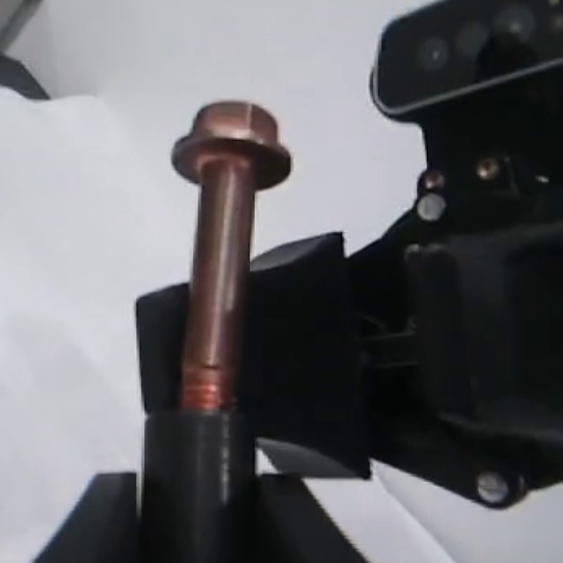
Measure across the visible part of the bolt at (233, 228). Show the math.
Real span ≈ 3.6 cm
Opposite edges: (229, 102), (238, 353)
Span in the image = √((238 − 229)² + (353 − 102)²) = 251 px
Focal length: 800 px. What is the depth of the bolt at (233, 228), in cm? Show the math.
Distance = focal length × real span ÷ span in the image = 800 × 3.6 ÷ 251 = 11.5 cm
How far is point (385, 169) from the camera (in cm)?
70.0
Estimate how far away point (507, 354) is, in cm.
14.9
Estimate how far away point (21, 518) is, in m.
0.341
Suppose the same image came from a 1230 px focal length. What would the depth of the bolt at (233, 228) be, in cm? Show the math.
Distance = focal length × real span ÷ span in the image = 1230 × 3.6 ÷ 251 = 17.6 cm
